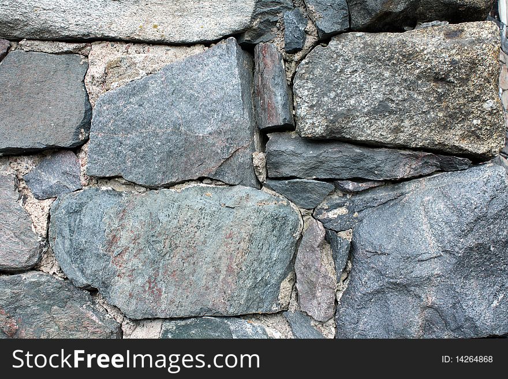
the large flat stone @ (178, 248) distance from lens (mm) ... 1152
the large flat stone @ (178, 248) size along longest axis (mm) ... 440
